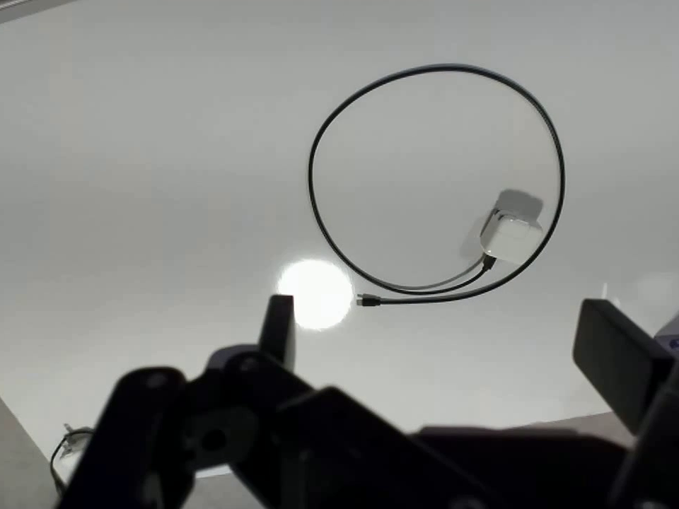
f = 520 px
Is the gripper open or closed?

The gripper is open, with its two fingers spread well apart.

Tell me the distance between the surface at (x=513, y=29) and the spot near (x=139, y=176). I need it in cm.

around 37.2 centimetres

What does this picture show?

A black gripper is over a shiny white surface on which a small white block with a black cable attached is lying.

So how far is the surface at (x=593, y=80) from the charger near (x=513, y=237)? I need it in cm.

around 15.6 centimetres

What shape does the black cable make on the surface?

It makes a roughly round loop.

